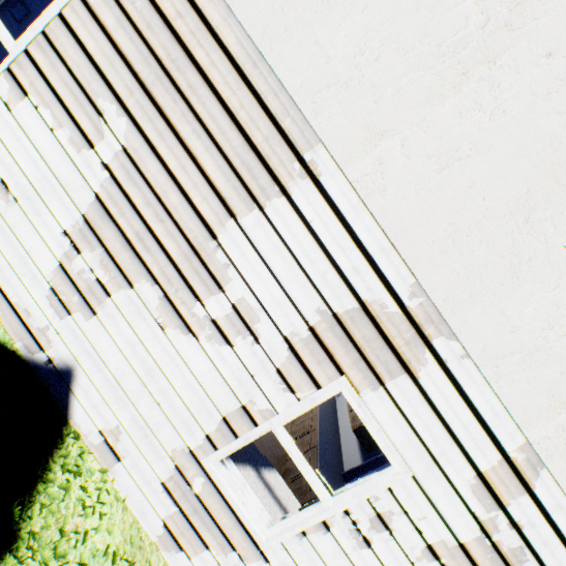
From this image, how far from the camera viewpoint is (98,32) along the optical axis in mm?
2835

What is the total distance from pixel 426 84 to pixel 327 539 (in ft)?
12.9

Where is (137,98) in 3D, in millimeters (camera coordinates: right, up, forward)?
(-1264, 1583, 2848)

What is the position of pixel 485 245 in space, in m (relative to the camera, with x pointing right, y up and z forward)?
(1.56, 0.28, 2.66)

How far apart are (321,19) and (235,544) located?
4.66 meters

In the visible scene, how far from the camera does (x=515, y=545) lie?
111 inches

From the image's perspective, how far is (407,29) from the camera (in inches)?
102

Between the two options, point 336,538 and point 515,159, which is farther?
point 336,538

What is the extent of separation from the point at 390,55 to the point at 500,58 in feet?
2.52

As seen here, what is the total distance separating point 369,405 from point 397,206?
5.48 feet

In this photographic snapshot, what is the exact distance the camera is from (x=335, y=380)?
286 cm

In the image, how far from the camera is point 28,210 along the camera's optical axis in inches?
120

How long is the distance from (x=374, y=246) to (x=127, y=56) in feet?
8.65

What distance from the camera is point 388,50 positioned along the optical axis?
261cm

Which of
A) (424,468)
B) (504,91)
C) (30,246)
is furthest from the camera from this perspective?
(30,246)

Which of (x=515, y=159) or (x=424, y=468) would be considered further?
(x=424, y=468)

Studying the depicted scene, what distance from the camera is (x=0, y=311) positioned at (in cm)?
317

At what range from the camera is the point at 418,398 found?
111 inches

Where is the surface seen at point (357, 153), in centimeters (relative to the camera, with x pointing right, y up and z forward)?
(58, 102, 270)

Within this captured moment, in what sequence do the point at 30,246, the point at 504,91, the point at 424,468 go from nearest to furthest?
the point at 504,91
the point at 424,468
the point at 30,246

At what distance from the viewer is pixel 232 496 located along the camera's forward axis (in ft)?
10.0

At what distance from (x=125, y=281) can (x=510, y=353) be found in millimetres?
3319
